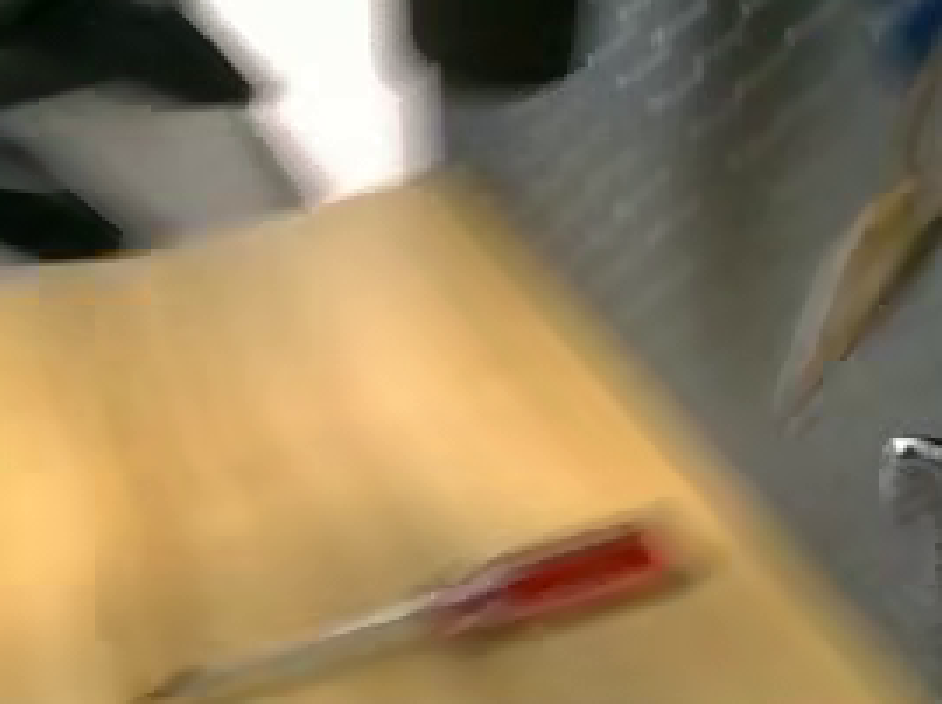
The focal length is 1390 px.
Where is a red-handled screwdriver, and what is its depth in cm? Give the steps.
Position in the image: (618, 565)
Edge pixels: (139, 697), (673, 550)
Size in pixels = √((673 − 139)² + (697 − 550)²) = 554 px
Physical size ≈ 18.1 cm
Depth = focal length × physical size / size in pixels = 1390 × 18.1 / 554 = 45.4 cm
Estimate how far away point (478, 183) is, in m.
0.674
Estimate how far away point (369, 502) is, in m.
0.500
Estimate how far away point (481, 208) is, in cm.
67.2
